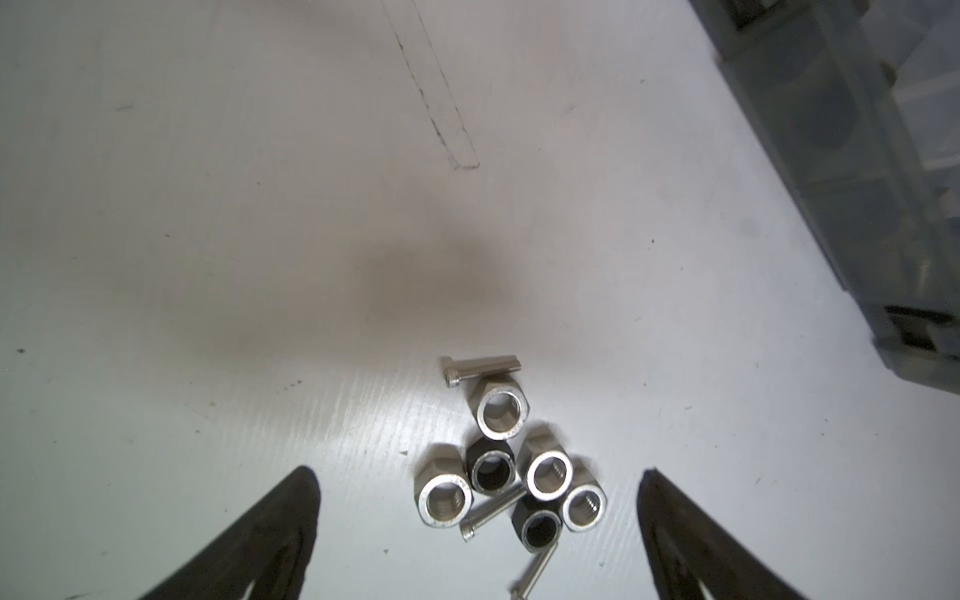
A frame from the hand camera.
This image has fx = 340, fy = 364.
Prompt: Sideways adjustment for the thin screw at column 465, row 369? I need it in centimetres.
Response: 0.5 cm left

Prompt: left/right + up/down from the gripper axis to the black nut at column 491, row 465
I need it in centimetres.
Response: 0.7 cm right; 4.8 cm down

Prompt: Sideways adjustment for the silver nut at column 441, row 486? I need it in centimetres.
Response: 1.5 cm left

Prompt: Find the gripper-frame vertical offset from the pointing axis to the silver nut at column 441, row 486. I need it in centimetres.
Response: 4.8 cm down

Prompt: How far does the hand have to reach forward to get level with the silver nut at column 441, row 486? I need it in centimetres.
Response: Around 3.7 cm

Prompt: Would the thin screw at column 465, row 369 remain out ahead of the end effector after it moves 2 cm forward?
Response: Yes

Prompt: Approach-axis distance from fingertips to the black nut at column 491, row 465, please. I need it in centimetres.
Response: Around 4.6 cm

